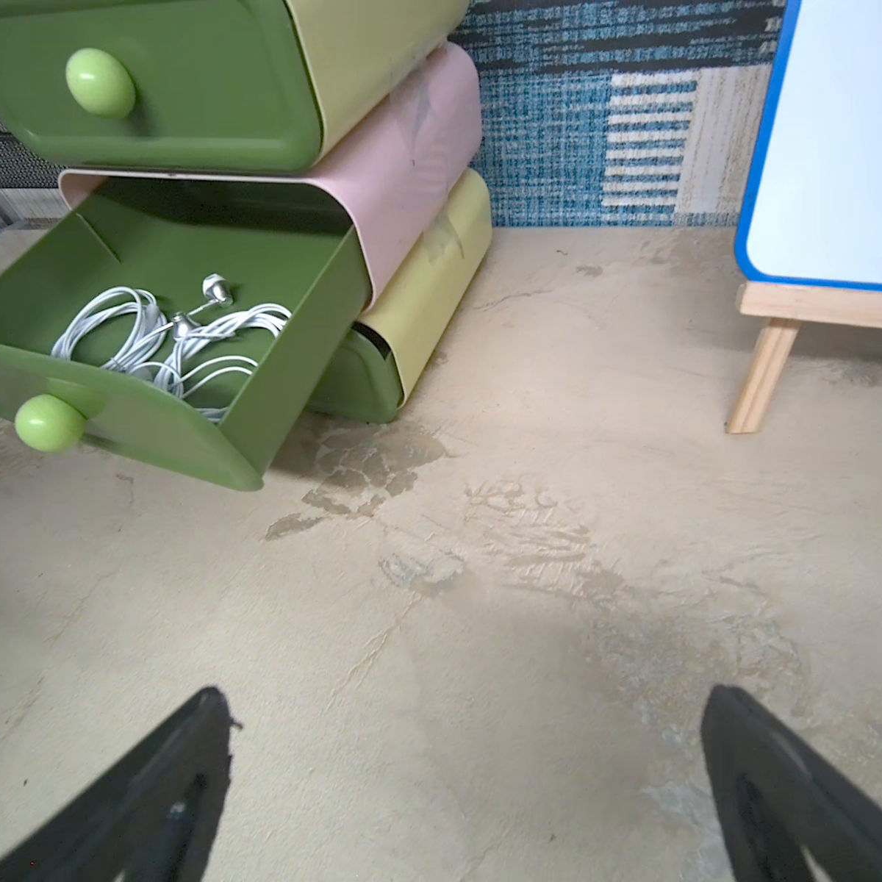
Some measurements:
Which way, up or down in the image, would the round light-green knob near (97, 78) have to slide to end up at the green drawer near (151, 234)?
down
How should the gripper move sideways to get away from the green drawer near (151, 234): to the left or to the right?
right
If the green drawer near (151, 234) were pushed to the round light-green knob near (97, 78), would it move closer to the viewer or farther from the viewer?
closer
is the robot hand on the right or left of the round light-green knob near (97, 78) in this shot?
right
